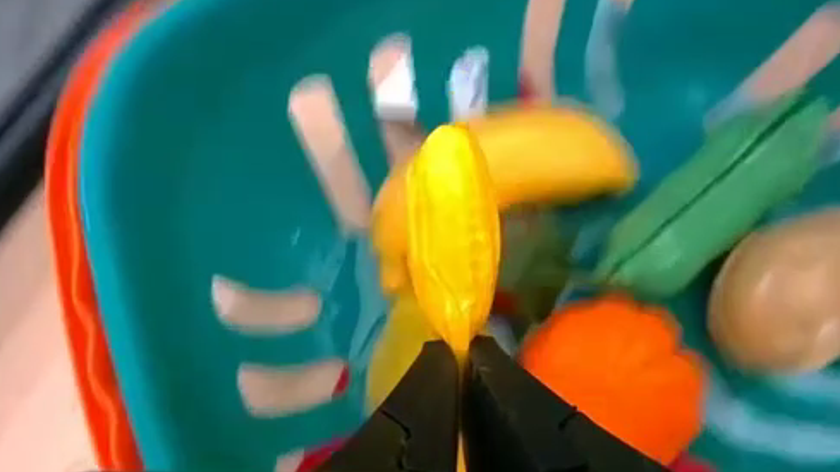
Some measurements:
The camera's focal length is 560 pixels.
* **spatial distance the green pod seen at (713, 189) to the banana seen at (550, 151):** 0.054 meters
* **the green pod seen at (713, 189) span across:** 0.028 meters
* **the green pod seen at (713, 189) end-to-end length:** 0.092 meters
